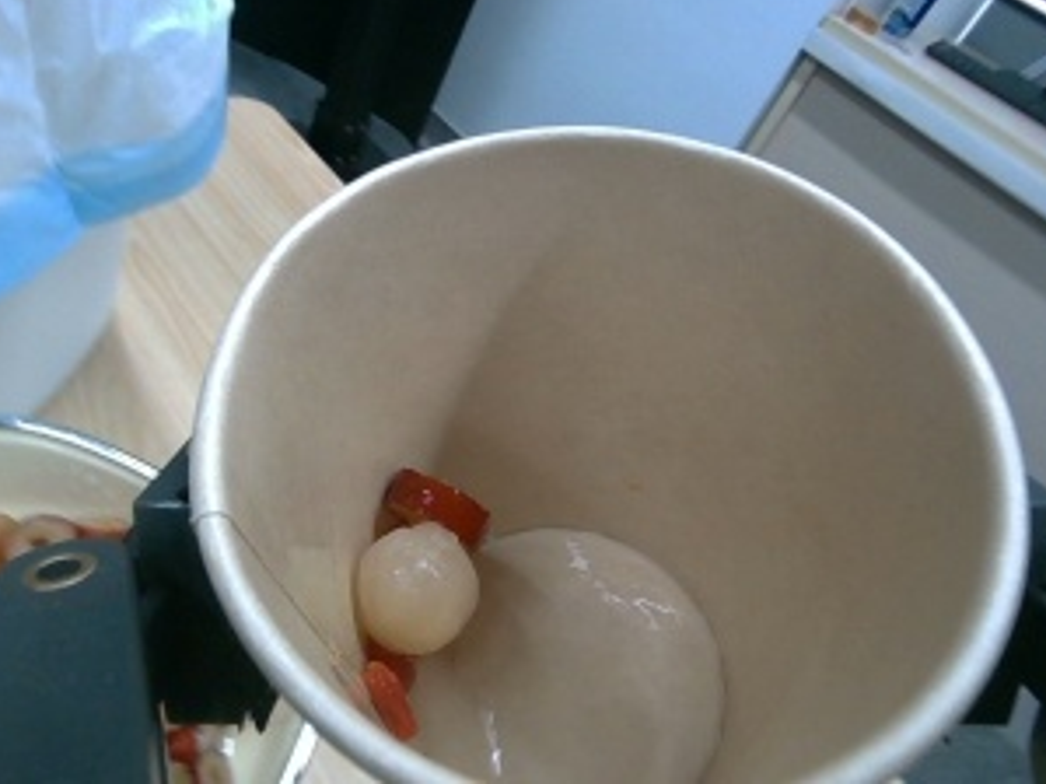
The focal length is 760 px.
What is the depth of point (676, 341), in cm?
11.6
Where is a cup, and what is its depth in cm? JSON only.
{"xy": [736, 379], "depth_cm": 11.1}
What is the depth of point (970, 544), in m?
0.068
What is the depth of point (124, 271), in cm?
45.1
